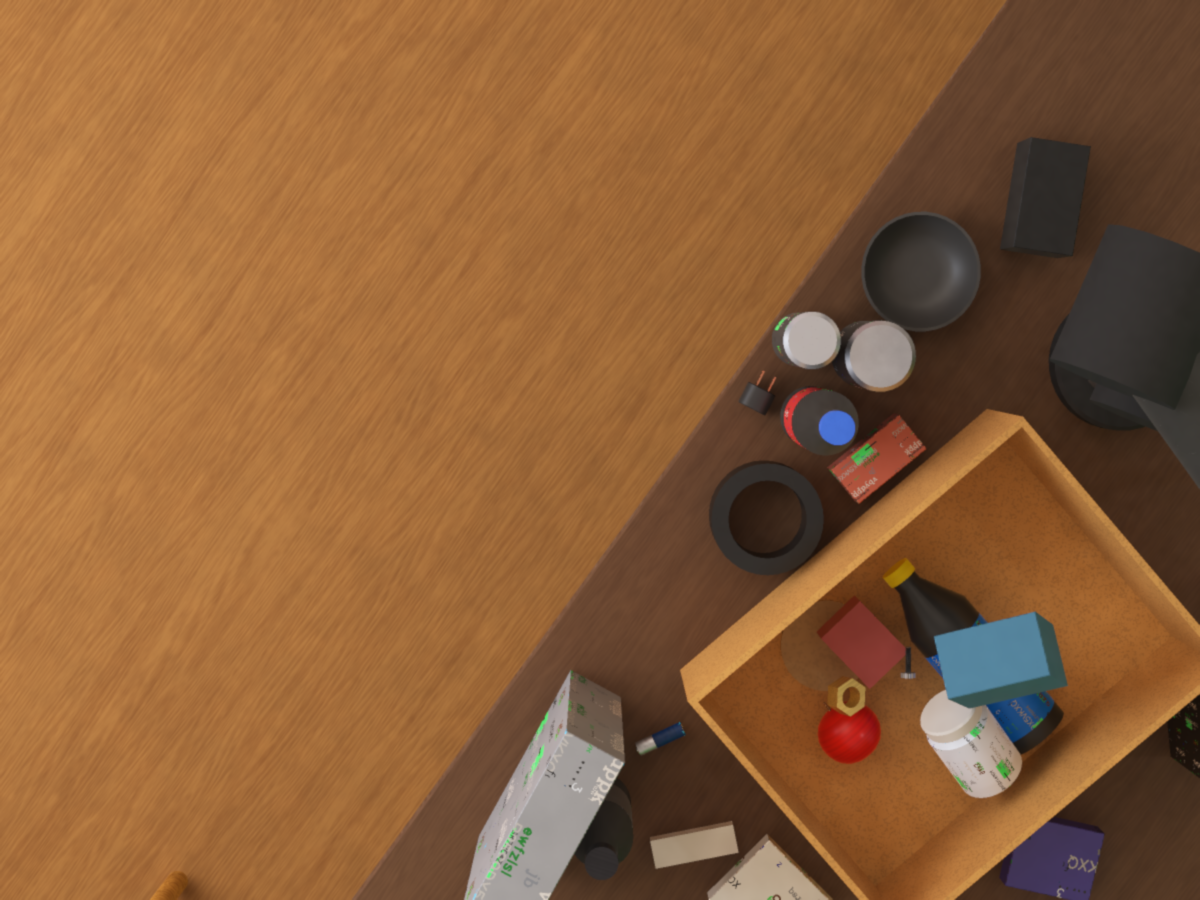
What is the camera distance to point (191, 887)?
9.038ft

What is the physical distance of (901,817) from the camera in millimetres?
2040

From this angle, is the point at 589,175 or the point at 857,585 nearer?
the point at 857,585

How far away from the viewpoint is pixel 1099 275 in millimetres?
1526

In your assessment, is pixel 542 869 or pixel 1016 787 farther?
pixel 1016 787

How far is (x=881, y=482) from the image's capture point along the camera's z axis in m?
1.985

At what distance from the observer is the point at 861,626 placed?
77.93 inches

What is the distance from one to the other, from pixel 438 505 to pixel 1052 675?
110.8cm

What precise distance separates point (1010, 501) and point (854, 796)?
33.3cm

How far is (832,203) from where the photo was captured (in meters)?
2.700

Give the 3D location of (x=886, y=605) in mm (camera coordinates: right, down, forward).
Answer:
(285, 155, 2027)

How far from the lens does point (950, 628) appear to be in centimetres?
195.9

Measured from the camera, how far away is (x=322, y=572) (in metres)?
2.729

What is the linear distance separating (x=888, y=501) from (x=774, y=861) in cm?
37.5

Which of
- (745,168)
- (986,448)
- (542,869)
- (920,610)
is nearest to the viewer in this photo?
(542,869)

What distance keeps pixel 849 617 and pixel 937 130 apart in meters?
0.485

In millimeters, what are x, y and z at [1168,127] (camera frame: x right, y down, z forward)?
(559, -317, 2001)
